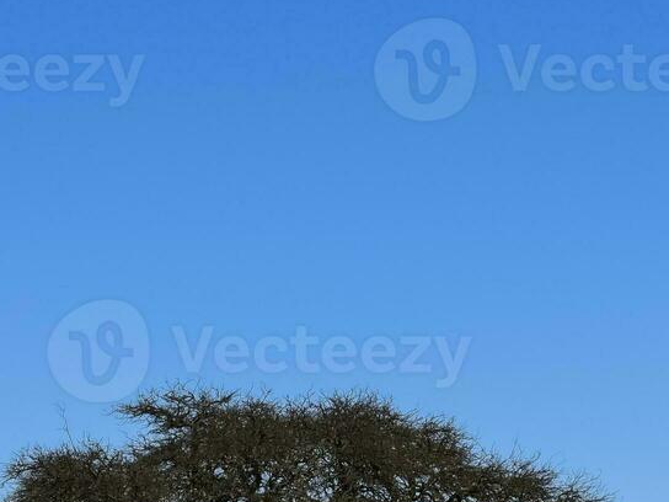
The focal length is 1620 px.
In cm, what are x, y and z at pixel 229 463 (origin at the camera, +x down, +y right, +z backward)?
(513, -253, -3927)

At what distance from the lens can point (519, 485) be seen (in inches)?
1590

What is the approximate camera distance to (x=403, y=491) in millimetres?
39595

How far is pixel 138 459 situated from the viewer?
131 feet

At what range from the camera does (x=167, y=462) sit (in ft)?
131

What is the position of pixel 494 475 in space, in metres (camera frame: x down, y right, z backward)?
(5.62, 3.99, -40.16)

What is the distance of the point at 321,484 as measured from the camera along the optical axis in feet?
129

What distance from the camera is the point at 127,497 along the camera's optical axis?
38737mm

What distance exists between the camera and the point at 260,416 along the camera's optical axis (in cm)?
4004

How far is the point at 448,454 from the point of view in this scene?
4002 centimetres

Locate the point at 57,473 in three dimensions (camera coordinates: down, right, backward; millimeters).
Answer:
(5436, -6711, -40045)

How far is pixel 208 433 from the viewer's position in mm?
39920
